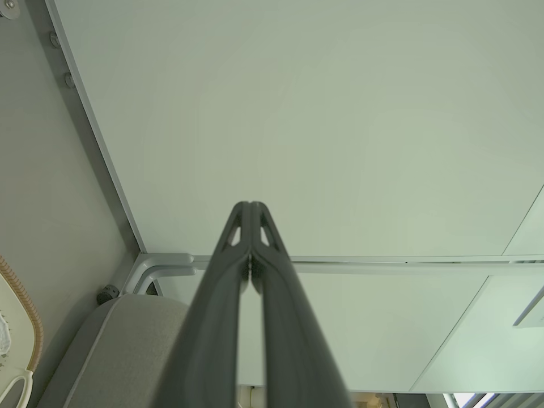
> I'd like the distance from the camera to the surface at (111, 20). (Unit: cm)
Roughly 48.9 centimetres.
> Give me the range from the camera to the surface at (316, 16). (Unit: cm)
Roughly 50.1 centimetres.
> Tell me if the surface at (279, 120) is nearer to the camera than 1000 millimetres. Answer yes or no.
Yes.
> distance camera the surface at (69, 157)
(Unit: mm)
Roughly 628 millimetres.
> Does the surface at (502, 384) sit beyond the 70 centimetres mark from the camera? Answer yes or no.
Yes.
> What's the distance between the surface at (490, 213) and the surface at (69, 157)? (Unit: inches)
Roughly 42.9 inches.
